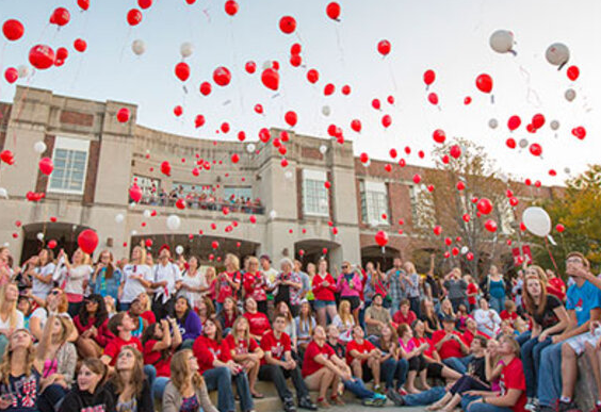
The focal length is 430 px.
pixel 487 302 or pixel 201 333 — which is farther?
pixel 487 302

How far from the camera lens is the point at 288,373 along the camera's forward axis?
22.5 feet

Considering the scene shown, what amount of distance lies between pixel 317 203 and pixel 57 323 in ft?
57.2

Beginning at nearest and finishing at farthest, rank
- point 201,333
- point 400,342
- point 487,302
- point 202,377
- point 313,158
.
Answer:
point 202,377
point 201,333
point 400,342
point 487,302
point 313,158

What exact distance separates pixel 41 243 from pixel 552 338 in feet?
64.5

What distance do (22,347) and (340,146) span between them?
20294 millimetres

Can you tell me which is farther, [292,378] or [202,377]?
[292,378]

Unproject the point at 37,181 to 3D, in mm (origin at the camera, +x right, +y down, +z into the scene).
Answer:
(-10742, -995, 17660)

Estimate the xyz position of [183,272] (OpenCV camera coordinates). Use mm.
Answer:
(-2573, 1459, 9469)

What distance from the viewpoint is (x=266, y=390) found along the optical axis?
6.71 meters

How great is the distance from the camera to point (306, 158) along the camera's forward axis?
22.6 metres

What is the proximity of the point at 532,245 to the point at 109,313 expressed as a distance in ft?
73.9

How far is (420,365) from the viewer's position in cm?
791

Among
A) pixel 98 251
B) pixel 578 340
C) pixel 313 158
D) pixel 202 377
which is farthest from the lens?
pixel 313 158

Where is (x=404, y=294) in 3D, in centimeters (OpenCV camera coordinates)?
(251, 214, 1035)

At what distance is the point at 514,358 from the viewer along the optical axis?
5.23m

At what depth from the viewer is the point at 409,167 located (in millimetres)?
24663

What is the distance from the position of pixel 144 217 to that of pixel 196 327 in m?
13.0

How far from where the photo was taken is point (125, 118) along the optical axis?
495 inches

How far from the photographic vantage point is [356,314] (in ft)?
32.3

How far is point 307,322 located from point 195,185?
1489cm

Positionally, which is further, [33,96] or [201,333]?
[33,96]

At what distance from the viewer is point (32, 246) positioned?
18.5m
